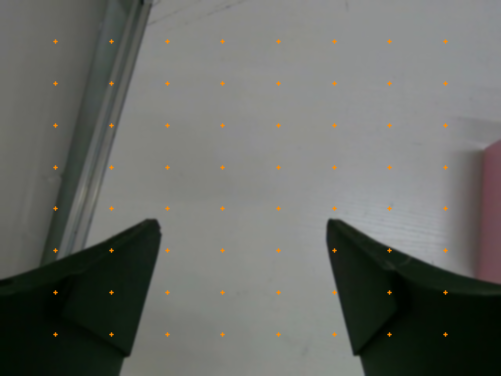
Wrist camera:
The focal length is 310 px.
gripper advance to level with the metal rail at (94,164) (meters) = 0.23
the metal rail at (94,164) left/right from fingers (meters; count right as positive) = -0.22
